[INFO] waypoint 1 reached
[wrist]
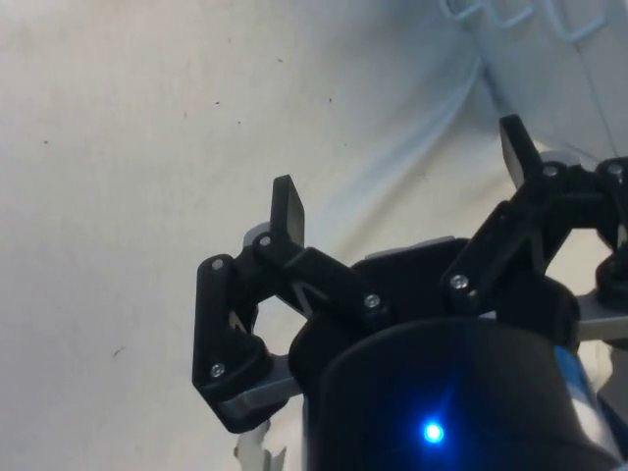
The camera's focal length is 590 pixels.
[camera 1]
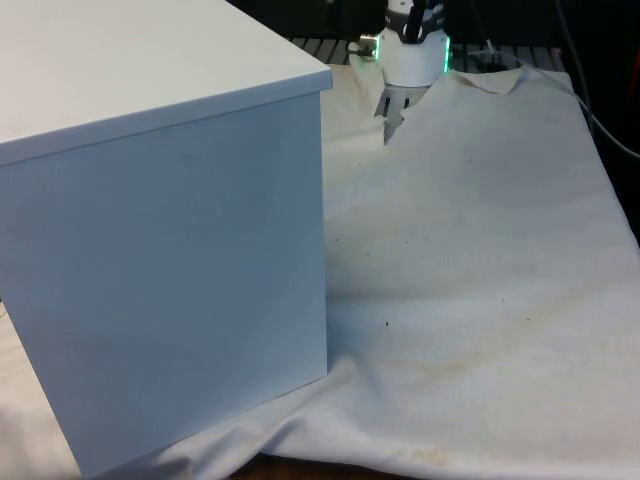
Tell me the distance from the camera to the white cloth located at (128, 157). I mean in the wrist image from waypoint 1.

about 522 millimetres

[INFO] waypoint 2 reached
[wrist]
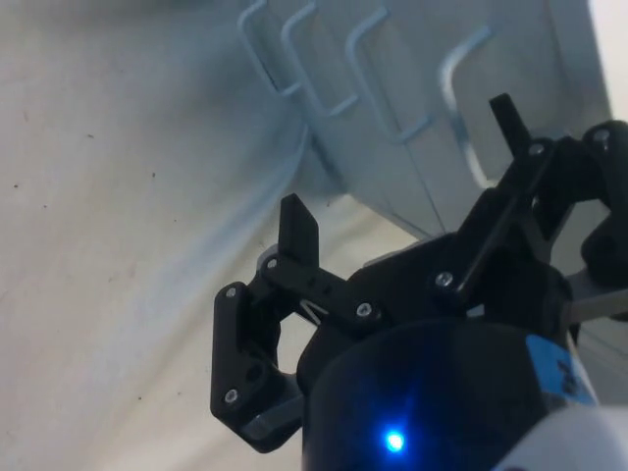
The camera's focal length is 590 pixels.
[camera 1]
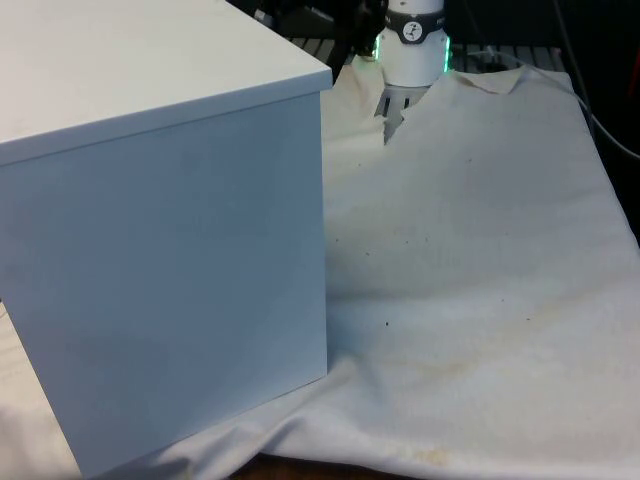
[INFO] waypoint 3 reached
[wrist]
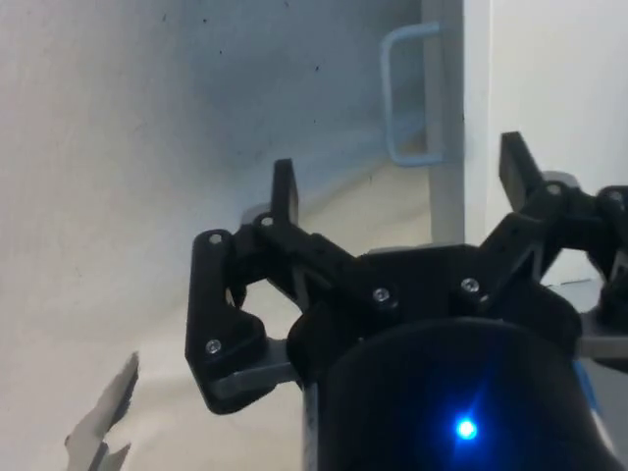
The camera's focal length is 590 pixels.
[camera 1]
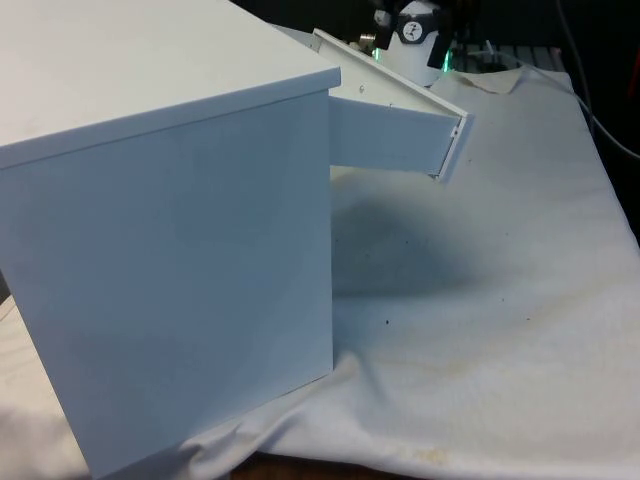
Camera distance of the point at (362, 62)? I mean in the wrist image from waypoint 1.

about 526 millimetres

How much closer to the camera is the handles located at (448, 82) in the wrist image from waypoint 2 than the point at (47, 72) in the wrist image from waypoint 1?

239 millimetres

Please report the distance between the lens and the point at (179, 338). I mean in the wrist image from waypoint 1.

about 607 millimetres

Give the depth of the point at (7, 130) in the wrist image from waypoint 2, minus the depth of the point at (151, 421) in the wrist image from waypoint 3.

-156 millimetres

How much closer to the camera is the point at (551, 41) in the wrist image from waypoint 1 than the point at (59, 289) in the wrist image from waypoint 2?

95 millimetres

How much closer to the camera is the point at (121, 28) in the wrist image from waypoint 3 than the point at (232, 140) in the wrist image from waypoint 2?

85 millimetres

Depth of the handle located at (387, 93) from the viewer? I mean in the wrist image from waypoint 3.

about 520 millimetres

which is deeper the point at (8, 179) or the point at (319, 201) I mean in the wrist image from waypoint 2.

the point at (319, 201)

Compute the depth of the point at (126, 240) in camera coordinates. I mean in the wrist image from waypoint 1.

about 554 millimetres

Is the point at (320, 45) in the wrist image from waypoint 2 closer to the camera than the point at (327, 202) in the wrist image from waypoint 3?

yes

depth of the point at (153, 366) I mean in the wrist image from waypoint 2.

about 554 millimetres

